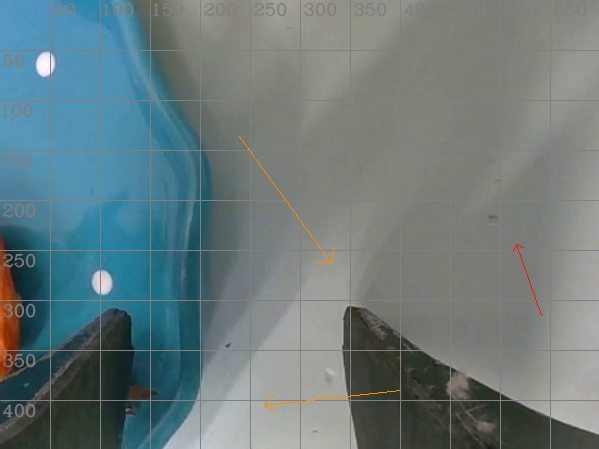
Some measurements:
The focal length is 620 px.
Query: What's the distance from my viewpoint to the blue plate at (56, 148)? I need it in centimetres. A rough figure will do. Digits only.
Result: 17
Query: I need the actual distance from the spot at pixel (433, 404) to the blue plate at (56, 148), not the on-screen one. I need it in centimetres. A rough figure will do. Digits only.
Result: 13
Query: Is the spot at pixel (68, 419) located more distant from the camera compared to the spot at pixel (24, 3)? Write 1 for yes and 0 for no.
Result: 0
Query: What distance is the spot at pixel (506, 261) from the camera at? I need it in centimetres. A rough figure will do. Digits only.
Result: 14
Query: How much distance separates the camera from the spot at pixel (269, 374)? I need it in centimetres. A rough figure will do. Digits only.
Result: 16
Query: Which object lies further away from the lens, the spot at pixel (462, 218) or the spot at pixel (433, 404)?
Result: spot at pixel (462, 218)
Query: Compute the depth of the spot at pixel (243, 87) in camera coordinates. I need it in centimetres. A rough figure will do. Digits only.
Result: 16
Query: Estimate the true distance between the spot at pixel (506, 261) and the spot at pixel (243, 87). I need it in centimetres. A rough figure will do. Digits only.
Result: 8
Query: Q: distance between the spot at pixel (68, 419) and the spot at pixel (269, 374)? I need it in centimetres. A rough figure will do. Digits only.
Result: 8
